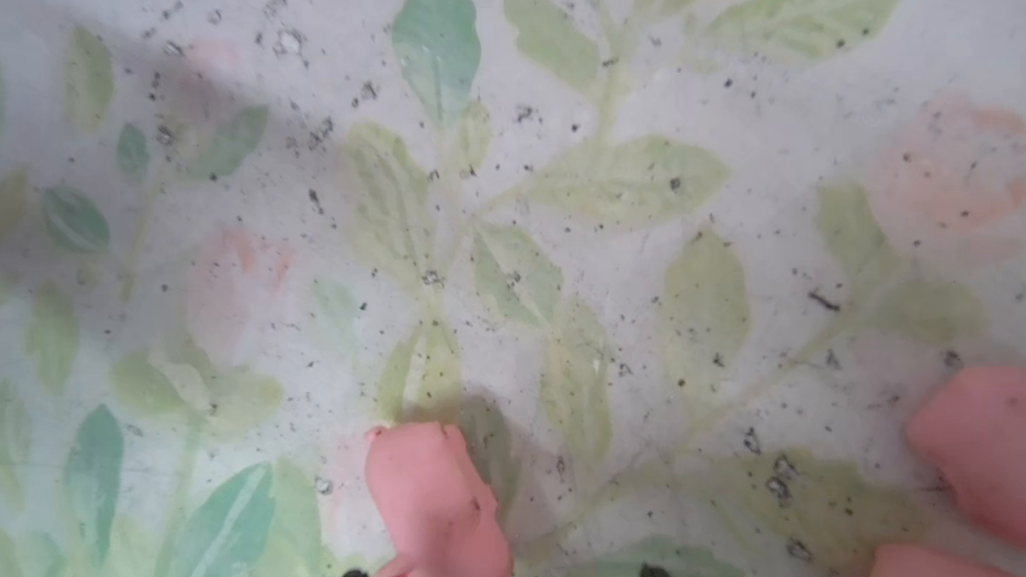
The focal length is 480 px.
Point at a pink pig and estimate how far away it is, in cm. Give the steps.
Pixel: (429, 490)
Opposite edges: (382, 518), (497, 507)
Apparent size = sqrt((497 - 382)^2 + (518 - 507)^2) = 116 px
Physical size ≈ 2.9 cm
Distance from the camera = focal length * physical size / apparent size = 480 * 2.9 / 116 = 12.0 cm
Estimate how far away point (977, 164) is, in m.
0.133
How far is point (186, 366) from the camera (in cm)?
16.3
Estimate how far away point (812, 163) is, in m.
0.139
